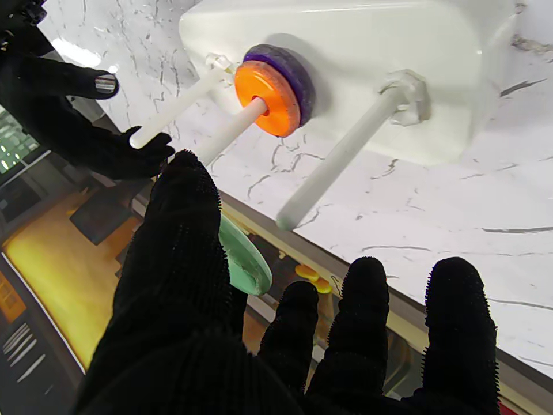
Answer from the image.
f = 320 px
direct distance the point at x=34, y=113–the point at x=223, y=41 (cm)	17.2
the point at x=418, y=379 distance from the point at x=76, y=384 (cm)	75.0
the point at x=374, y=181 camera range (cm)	27.2
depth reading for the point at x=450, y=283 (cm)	12.3
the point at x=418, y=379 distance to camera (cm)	56.3
